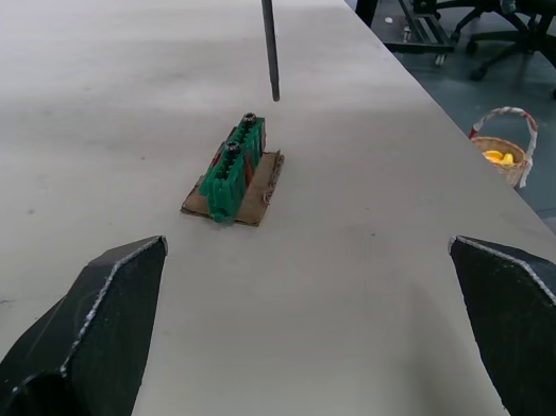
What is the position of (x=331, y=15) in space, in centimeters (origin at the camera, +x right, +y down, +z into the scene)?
(3.8, -14.0, 30.7)

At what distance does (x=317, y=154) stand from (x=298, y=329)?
83 mm

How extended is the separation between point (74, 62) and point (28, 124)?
69mm

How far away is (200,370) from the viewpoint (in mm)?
99

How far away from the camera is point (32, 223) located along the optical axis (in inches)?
5.36

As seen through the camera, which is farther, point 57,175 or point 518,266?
point 57,175

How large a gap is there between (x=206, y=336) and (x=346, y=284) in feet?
0.14

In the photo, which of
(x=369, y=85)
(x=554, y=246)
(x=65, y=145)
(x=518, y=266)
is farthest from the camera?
(x=369, y=85)

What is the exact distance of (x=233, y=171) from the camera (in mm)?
136

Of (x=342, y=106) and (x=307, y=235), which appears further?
(x=342, y=106)

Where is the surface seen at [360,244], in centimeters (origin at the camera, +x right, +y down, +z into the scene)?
(2.6, 1.2, 13.2)

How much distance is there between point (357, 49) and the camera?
0.844ft

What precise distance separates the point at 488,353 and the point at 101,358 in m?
0.07

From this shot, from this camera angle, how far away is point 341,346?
105 mm

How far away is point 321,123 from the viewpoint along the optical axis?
0.19m

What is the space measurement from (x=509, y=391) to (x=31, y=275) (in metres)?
0.12

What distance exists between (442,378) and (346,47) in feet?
0.70

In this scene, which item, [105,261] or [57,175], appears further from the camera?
[57,175]

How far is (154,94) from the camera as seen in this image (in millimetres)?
207

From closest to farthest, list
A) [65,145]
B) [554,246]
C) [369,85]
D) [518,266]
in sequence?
[518,266] < [554,246] < [65,145] < [369,85]

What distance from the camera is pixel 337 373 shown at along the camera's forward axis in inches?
3.90

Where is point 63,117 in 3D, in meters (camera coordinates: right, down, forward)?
(-0.098, -0.041, 0.189)

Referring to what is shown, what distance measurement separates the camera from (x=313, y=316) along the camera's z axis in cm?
11.1
